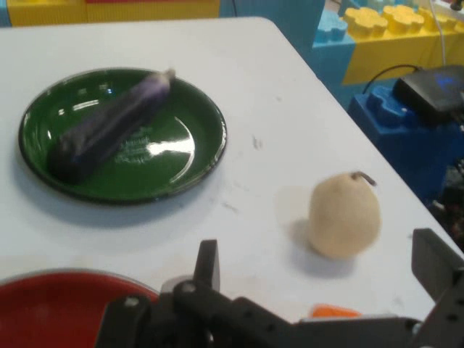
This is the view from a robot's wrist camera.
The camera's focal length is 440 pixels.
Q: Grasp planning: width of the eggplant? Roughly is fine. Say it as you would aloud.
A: four centimetres
